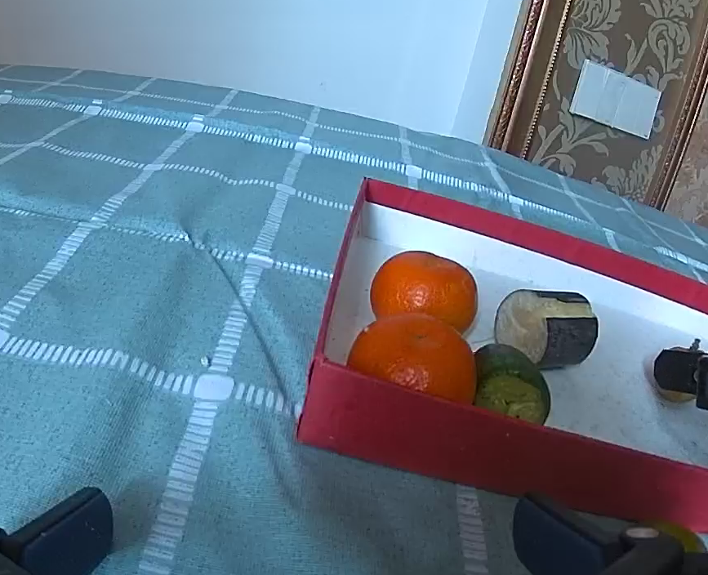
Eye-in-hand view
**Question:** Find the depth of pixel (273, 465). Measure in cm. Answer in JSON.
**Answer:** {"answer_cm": 17.8}

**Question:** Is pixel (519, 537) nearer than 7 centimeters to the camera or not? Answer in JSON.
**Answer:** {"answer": false}

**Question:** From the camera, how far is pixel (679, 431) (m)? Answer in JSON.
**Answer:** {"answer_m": 0.252}

